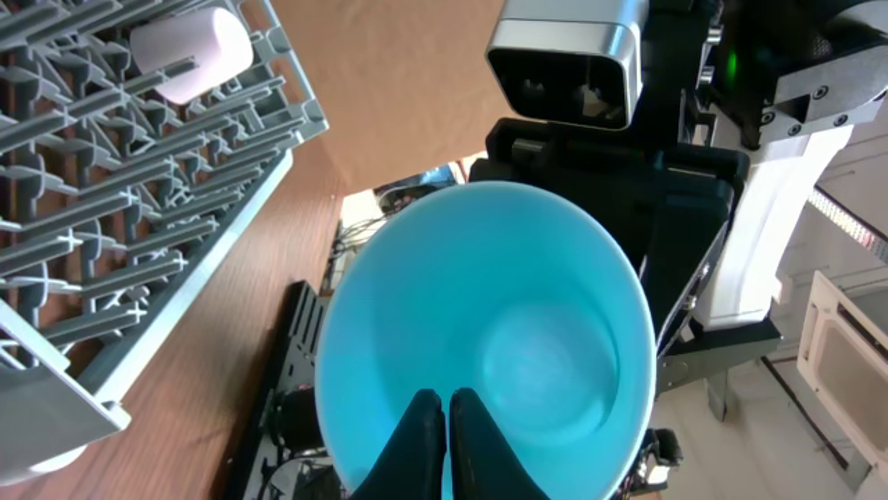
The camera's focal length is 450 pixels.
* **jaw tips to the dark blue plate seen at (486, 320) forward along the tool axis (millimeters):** 38
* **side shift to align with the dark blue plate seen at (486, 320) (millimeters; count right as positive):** 12
